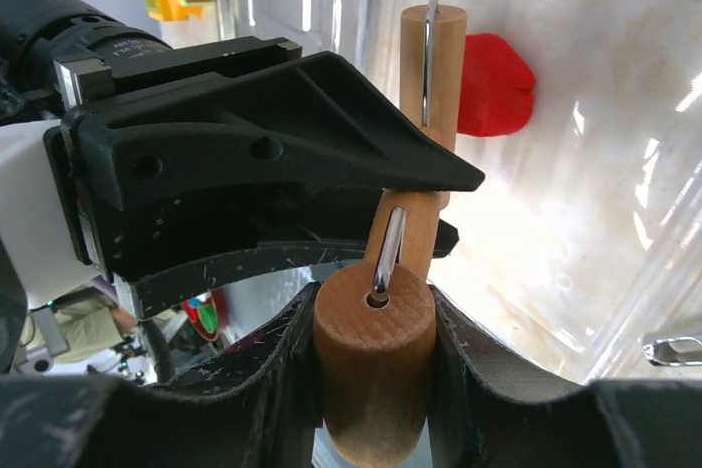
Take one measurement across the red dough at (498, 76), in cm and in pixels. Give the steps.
Physical span: about 5.2 cm
Opposite edges: (492, 135), (502, 39)
Apparent span = sqrt((502 - 492)^2 + (135 - 39)^2) = 97 px
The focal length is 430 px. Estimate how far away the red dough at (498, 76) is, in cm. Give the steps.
Depth = focal length * physical span / apparent span = 430 * 5.2 / 97 = 23.1 cm
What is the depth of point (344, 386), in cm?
10.4
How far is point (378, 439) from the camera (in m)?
0.111
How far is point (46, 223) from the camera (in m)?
0.124
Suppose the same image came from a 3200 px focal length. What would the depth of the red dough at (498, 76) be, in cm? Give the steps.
Depth = focal length * physical span / apparent span = 3200 * 5.2 / 97 = 171.5 cm
